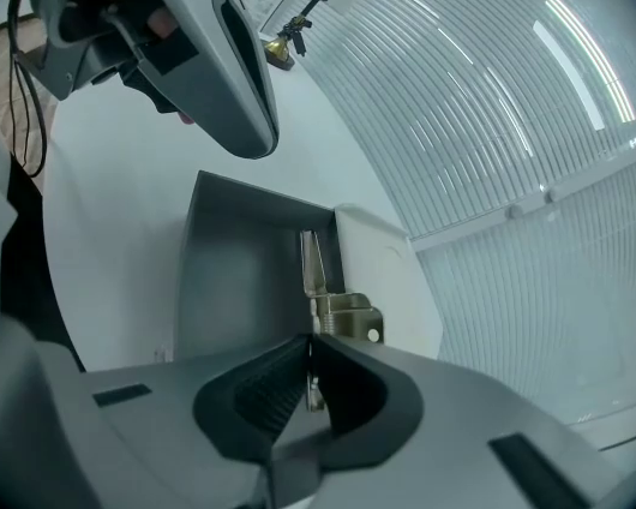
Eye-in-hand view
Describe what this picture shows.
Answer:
A gripper's dark jaws are at a metal hinge-like part by the edge of an open grey box on a white table, with another gripper-like device at the upper left and a ribbed translucent panel at the right.
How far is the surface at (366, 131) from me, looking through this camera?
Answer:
It's 44.6 centimetres away.
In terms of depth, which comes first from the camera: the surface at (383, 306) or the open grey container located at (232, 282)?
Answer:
It's the open grey container located at (232, 282).
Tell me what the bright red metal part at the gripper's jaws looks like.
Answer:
It's not red; it's a silvery, hinge-like part.
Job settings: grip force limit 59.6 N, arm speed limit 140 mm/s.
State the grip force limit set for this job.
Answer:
The grip force limit is 59.6 N.
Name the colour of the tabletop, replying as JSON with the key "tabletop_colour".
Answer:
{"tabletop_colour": "white"}
